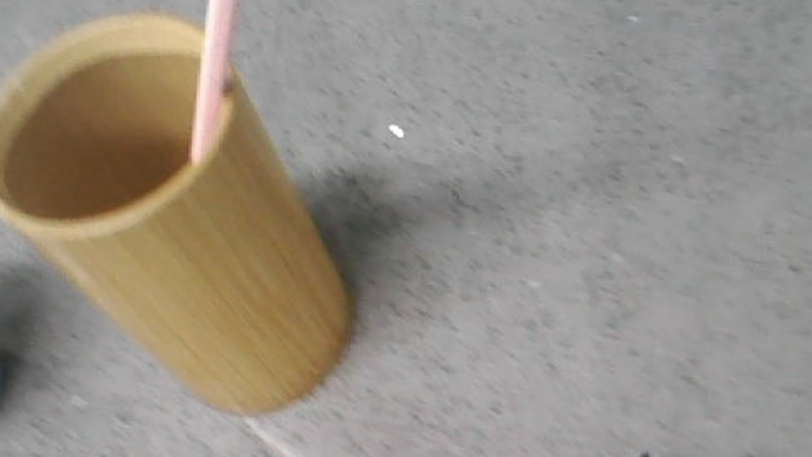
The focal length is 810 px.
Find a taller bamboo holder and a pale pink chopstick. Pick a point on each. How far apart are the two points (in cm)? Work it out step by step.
Taller bamboo holder: pixel (204, 255), depth ≈ 24.0 cm
Pale pink chopstick: pixel (222, 40), depth ≈ 21.8 cm
Offset across the image ≈ 5.6 cm
Depth offset = 24.0 − 21.8 = 2.2 cm
Distance = √(offset across the image² + depth offset²) = √(5.6² + 2.2²) = 6.0 cm
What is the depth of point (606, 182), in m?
0.348
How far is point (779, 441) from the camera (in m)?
0.282
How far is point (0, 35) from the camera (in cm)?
49.6
